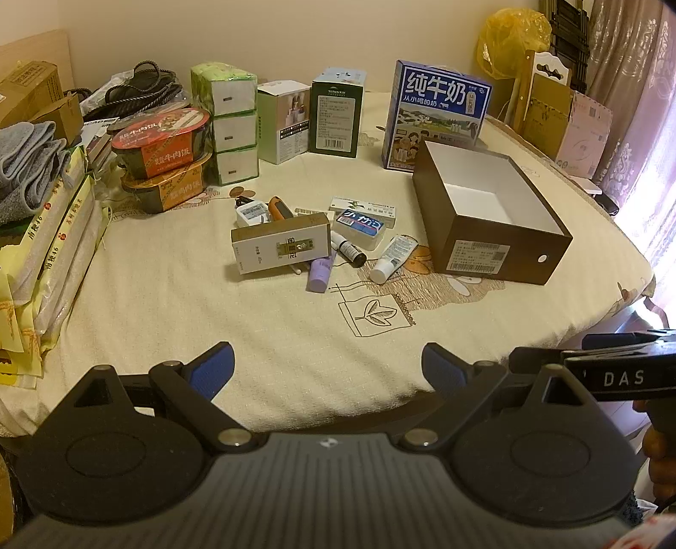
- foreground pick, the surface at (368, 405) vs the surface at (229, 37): The surface at (368, 405).
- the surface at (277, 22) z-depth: 100.6 centimeters.
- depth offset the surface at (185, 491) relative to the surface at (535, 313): -43.6 centimeters.
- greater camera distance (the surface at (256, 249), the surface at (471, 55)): The surface at (471, 55).
